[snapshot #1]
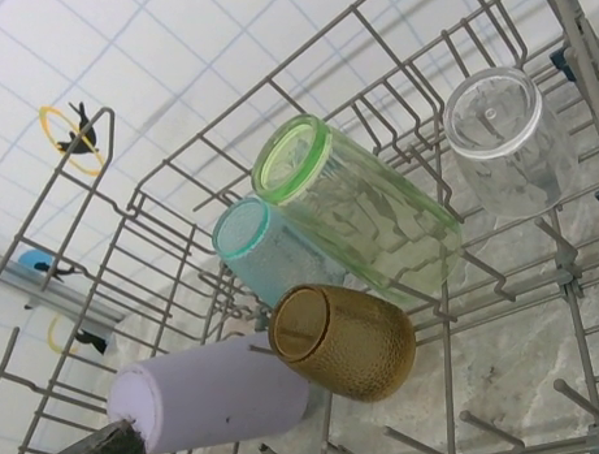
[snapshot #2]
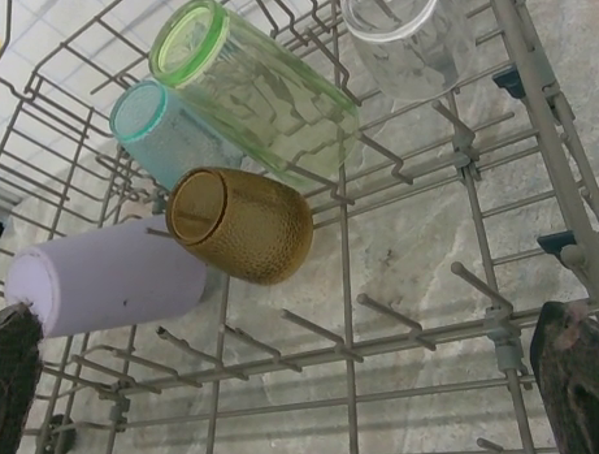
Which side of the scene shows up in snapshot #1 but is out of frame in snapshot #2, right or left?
Left.
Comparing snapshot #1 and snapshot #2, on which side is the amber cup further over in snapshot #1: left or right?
Right.
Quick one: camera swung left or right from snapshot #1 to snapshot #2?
Right.
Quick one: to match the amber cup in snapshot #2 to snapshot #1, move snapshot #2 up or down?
Down.
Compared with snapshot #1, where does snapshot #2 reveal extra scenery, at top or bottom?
Bottom.
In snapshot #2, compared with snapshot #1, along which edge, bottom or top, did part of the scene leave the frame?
Top.
